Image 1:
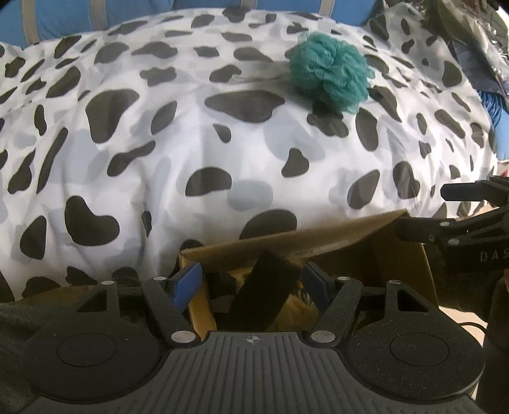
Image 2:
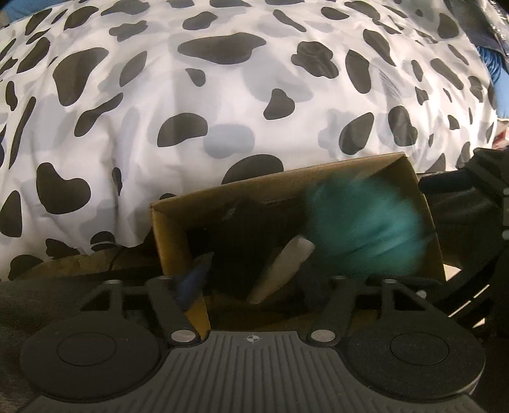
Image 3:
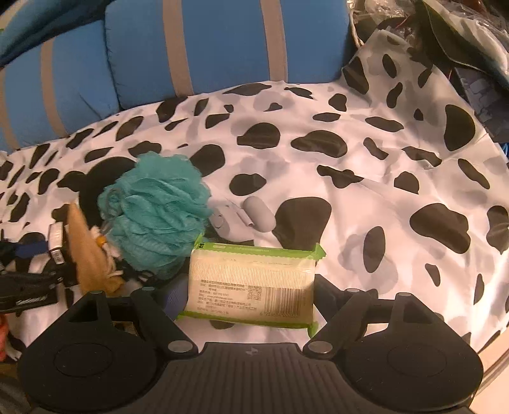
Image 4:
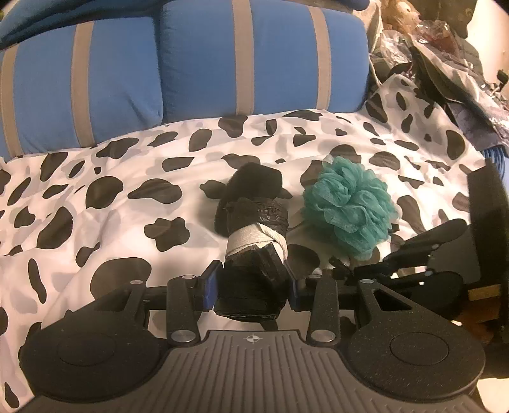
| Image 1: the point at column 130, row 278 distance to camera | 26 centimetres |
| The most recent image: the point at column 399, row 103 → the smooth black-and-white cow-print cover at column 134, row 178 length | 72 centimetres |
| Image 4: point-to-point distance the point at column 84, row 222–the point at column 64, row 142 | 29 centimetres |
